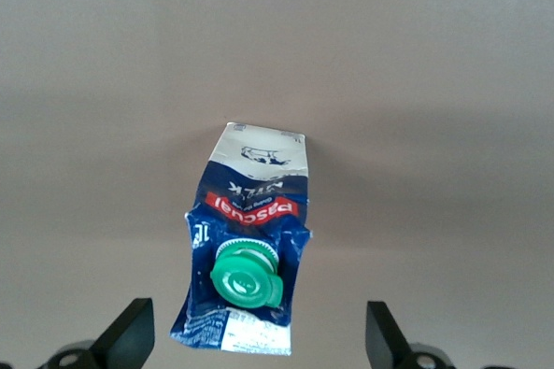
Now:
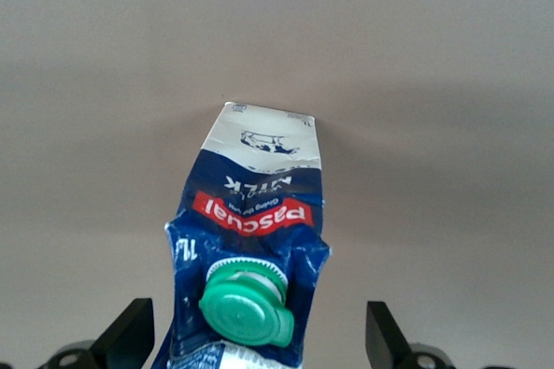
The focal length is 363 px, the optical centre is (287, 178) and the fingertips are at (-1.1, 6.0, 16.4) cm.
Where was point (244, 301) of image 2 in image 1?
[244, 272]
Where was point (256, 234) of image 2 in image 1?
[254, 224]
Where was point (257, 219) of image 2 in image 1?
[255, 213]
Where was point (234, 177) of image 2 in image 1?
[236, 182]
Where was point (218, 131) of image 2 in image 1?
[222, 146]
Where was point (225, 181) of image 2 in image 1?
[229, 185]
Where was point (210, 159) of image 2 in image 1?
[216, 168]
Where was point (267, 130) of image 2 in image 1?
[264, 145]
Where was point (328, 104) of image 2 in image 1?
[317, 124]
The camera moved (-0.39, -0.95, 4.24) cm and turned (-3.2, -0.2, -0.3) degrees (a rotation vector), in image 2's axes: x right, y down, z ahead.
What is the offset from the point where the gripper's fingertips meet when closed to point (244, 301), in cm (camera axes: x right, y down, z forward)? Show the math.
In image 1: (244, 272)
Lens distortion: small
Corrected for the turn = (244, 272) rotated by (3.2, 0.2, 0.3) degrees = (245, 250)
Disparity in y = 250 − 301 = -51 px
Pixels from centre = 250 − 178 = 72 px
Depth = (focal length × move down − pixels from centre × move ahead) ÷ disparity = (363 × (-0.95) − 72 × 4.24) ÷ (-51) = (-344.85 − 305.28) ÷ (-51) = -650.13 ÷ (-51) = 12.7 cm
Right of the camera = (x − centre x) × depth ÷ focal length = (244 − 287) × 12.7 ÷ 363 = -1.5 cm
Down from the camera = (y − centre y) × depth ÷ focal length = (301 − 178) × 12.7 ÷ 363 = 4.3 cm
Offset = (right, down, depth) − fingertips = (-1.5, 4.3, 12.7) − (-1.1, 6.0, 16.4) = (-0.4, -1.7, -3.7) cm
Between the fingers? no
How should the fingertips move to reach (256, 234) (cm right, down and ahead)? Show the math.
In image 1: (254, 224)
Lens distortion: small
Corrected for the turn = (254, 224) rotated by (3.2, 0.2, 0.3) degrees = (255, 203)
Disparity in y = 203 − 234 = -31 px
Pixels from centre = 203 − 178 = 25 px
Depth = (focal length × move down − pixels from centre × move ahead) ÷ disparity = (363 × (-0.95) − 25 × 4.24) ÷ (-31) = (-344.85 − 106) ÷ (-31) = -450.85 ÷ (-31) = 14.5 cm
Right of the camera = (x − centre x) × depth ÷ focal length = (256 − 287) × 14.5 ÷ 363 = -1.2 cm
Down from the camera = (y − centre y) × depth ÷ focal length = (234 − 178) × 14.5 ÷ 363 = 2.2 cm
Offset = (right, down, depth) − fingertips = (-1.2, 2.2, 14.5) − (-1.1, 6.0, 16.4) = (-0.1, -3.8, -1.9) cm
Between the fingers? no
